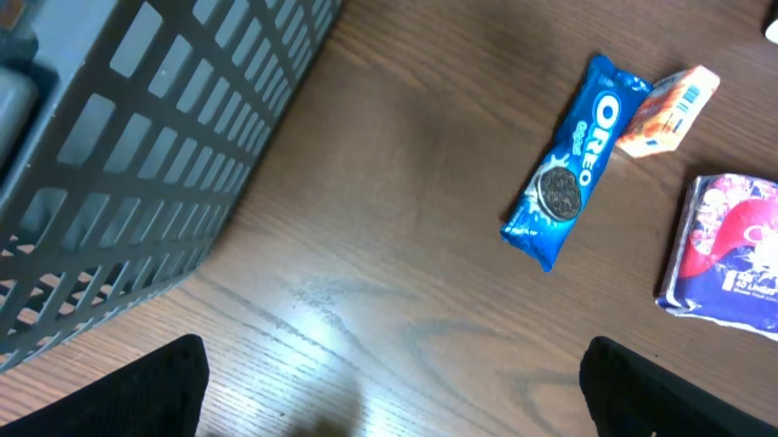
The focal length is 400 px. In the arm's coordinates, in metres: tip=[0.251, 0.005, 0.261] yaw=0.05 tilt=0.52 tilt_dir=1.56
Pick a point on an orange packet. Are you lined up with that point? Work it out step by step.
Orange packet: at (669, 111)
Spot straight below the gripper: (380, 274)
Error right in the picture ≈ 0.236 m
Error up in the picture ≈ 0.139 m
Picture right, in the arm's axes = (cos(yaw), sin(yaw)) = (cos(0.05), sin(0.05)) = (0.999, 0.050)
Picture up, in the arm's axes = (-sin(yaw), cos(yaw)) = (-0.050, 0.999)
Move = error right × picture right + error up × picture up = 0.236 × (0.999, 0.050) + 0.139 × (-0.050, 0.999) = (0.229, 0.151) m
Target = tip + move = (0.251, 0.005) + (0.229, 0.151) = (0.480, 0.156) m
Distance to move = √(0.229² + 0.151²) = 0.274 m
Lined up (within 0.02 m)? 0.274 ≥ 0.02, so no
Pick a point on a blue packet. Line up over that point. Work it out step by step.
Blue packet: at (614, 91)
Spot straight below the gripper: (380, 274)
Error right in the picture ≈ 0.209 m
Error up in the picture ≈ 0.166 m
Picture right, in the arm's axes = (cos(yaw), sin(yaw)) = (cos(0.05), sin(0.05)) = (0.999, 0.050)
Picture up, in the arm's axes = (-sin(yaw), cos(yaw)) = (-0.050, 0.999)
Move = error right × picture right + error up × picture up = 0.209 × (0.999, 0.050) + 0.166 × (-0.050, 0.999) = (0.200, 0.176) m
Target = tip + move = (0.251, 0.005) + (0.200, 0.176) = (0.451, 0.181) m
Distance to move = √(0.200² + 0.176²) = 0.266 m
Lined up before the move (within 0.02 m)? 0.266 ≥ 0.02, so no
